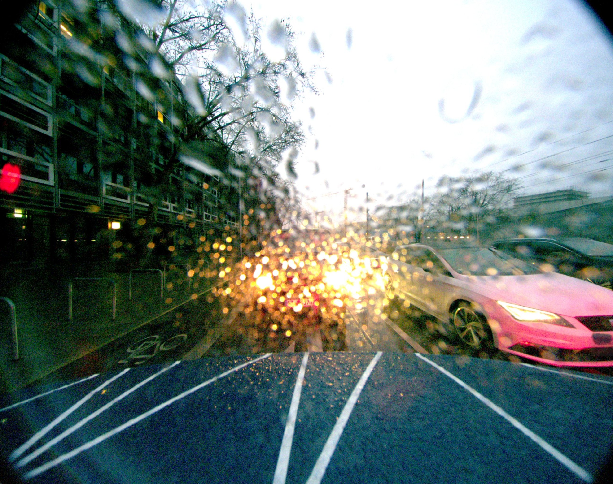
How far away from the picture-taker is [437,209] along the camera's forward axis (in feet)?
195

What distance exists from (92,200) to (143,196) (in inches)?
173

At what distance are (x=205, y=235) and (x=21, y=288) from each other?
79.9 feet

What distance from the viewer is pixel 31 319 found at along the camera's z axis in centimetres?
474

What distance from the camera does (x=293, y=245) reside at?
5.52m

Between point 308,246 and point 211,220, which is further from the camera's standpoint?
point 211,220

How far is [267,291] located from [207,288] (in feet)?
18.3

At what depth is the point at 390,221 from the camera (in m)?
78.4

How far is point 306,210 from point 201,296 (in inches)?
2208

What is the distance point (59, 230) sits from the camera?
1587 centimetres

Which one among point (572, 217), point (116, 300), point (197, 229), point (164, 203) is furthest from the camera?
point (572, 217)

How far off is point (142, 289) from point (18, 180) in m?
8.46

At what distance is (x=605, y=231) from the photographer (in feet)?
96.7

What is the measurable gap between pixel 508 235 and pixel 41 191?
63897mm

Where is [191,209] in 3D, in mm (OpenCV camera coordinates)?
(-15937, -4804, 29585)

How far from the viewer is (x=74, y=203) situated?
13.0 m

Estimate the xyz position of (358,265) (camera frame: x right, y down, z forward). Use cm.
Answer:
(239, 102, 1012)

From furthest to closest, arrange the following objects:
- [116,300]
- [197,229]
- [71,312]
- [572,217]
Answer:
[572,217], [197,229], [116,300], [71,312]

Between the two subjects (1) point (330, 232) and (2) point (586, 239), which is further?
(1) point (330, 232)

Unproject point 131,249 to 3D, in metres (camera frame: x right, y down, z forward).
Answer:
(-19.02, 0.51, 23.20)

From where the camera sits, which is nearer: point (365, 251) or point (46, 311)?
point (46, 311)

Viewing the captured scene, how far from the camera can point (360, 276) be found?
9722 millimetres

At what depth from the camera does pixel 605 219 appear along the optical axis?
1165 inches
